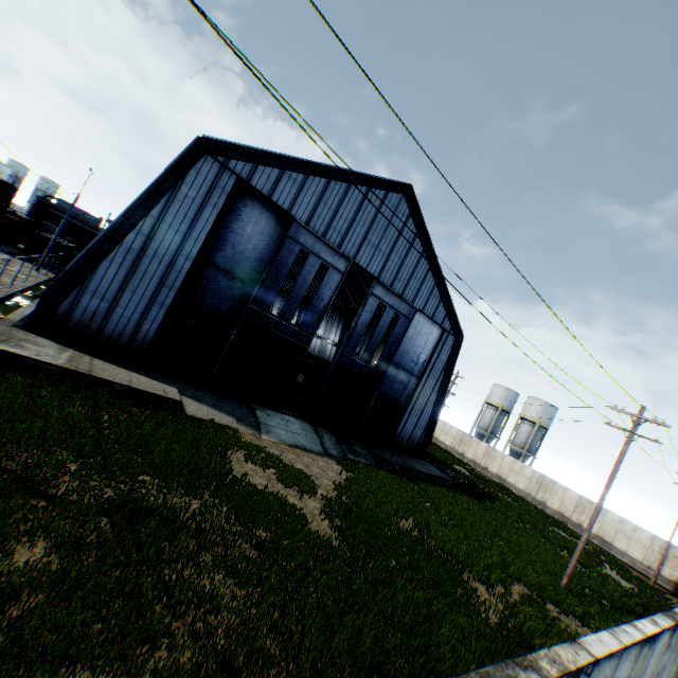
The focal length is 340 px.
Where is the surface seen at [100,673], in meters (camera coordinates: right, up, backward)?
(-3.24, -4.54, -4.60)

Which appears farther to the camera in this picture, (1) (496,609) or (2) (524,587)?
(2) (524,587)

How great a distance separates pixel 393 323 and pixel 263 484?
25.7 metres

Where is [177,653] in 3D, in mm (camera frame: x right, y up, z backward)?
(-2467, -4796, -5176)

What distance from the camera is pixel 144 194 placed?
586 inches

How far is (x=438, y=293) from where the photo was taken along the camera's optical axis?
2630cm

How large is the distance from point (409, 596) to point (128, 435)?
986 cm

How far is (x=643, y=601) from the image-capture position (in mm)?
21312

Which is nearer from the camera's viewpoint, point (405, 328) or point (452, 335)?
point (405, 328)

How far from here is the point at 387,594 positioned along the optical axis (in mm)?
9141

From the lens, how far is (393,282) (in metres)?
23.7

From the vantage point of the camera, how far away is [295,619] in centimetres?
705

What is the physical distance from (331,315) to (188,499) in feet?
123

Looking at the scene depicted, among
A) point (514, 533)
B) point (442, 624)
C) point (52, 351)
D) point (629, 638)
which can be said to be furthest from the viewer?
point (514, 533)

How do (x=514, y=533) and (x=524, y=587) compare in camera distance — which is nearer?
(x=524, y=587)

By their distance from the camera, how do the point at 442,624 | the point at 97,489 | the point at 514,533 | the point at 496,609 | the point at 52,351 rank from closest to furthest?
the point at 97,489, the point at 442,624, the point at 496,609, the point at 52,351, the point at 514,533

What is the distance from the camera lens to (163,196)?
1548 centimetres

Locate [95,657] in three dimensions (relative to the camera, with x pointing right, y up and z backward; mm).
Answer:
(-3365, -4406, -4691)

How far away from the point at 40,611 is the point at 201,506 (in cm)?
399

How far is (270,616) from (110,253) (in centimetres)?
1511

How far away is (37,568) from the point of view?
525cm

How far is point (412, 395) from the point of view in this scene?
2706 centimetres

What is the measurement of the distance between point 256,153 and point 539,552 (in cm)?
2727
